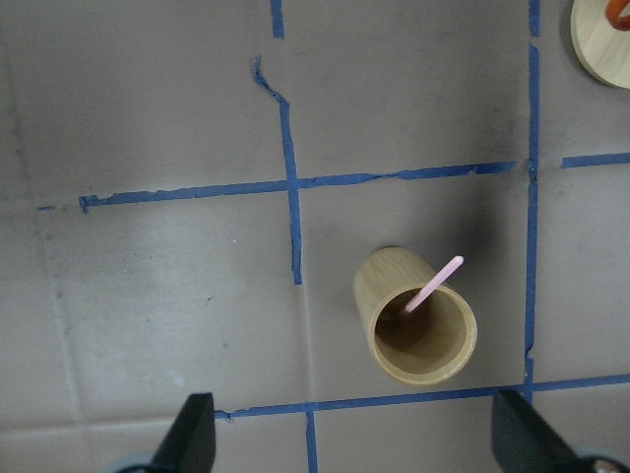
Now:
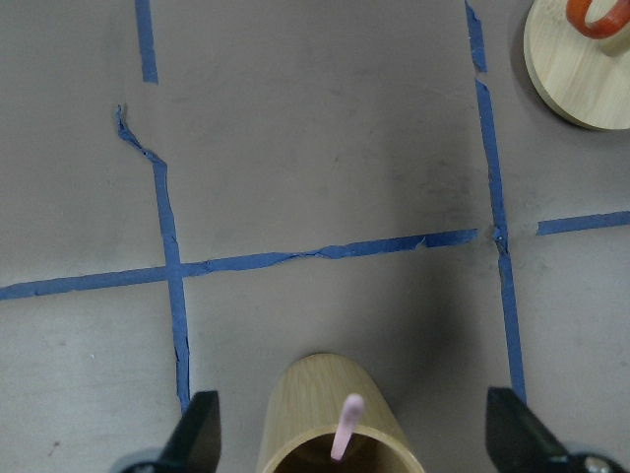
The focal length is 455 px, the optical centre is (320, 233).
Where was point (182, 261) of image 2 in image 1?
[298, 177]
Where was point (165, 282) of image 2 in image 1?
[286, 191]
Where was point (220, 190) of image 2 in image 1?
[327, 125]
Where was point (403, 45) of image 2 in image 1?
[475, 13]
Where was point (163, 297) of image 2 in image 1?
[284, 202]
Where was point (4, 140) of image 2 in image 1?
[169, 81]
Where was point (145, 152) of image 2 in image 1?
[273, 93]
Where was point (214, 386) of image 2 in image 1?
[317, 265]
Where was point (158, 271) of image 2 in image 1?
[281, 183]
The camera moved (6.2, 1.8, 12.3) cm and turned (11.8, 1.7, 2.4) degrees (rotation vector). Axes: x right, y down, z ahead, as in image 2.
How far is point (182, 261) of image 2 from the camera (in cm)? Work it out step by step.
Match in image 1: (298, 177)
Lens distortion: small
With the camera's turn undone = (298, 177) rotated by (-11.8, -1.7, -2.4) degrees = (284, 272)
Disparity in x = 284 - 182 = 102 px
Pixels from centre = 284 - 320 = -36 px
Depth = (focal length * move right - pixels from centre * move ahead) / disparity = (455 * 6.2 - (-36) * 12.3) / 102 = (2821 - (-442.8)) / 102 = 3263.8 / 102 = 32.0 cm
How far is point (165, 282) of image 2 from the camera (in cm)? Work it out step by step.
Match in image 1: (286, 191)
Lens distortion: small
With the camera's turn undone = (286, 191) rotated by (-11.8, -1.7, -2.4) degrees = (272, 287)
Disparity in x = 272 - 165 = 107 px
Pixels from centre = 272 - 320 = -48 px
Depth = (focal length * move right - pixels from centre * move ahead) / disparity = (455 * 6.2 - (-48) * 12.3) / 107 = (2821 - (-590.4)) / 107 = 3411.4 / 107 = 31.9 cm
